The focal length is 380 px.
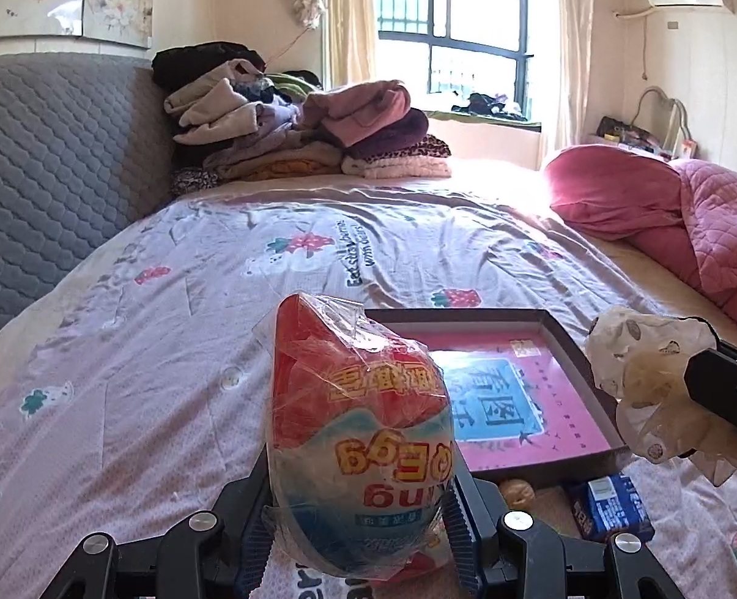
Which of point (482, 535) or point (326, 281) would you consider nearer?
point (482, 535)

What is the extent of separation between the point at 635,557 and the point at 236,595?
0.085 meters

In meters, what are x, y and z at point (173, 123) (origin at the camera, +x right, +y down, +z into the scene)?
(-0.700, -0.668, 1.147)

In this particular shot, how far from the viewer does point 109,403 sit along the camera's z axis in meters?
0.309

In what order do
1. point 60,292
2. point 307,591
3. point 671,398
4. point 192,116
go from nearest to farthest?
point 671,398 < point 307,591 < point 60,292 < point 192,116

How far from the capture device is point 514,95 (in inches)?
121.06

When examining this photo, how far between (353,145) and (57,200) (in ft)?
2.912

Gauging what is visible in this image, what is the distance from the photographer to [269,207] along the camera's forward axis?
2.751ft

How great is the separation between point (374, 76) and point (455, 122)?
0.727 m

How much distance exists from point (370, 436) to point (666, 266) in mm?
937

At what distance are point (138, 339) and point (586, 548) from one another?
0.481 metres

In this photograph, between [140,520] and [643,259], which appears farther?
[643,259]

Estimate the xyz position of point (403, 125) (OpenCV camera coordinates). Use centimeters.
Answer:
(11.6, -58.8, 117.5)

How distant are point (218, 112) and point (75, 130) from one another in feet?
1.749

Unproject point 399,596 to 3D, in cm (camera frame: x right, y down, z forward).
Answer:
(2.0, 17.6, 17.4)

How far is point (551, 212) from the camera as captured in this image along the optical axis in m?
0.839

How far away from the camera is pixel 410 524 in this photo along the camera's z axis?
0.244 feet

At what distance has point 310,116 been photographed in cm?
122.1

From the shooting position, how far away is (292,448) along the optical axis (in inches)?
3.10

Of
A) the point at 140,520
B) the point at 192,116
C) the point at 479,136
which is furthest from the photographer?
the point at 479,136

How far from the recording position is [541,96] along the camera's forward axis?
2629mm

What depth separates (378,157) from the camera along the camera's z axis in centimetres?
120.4

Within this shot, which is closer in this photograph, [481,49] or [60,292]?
[60,292]
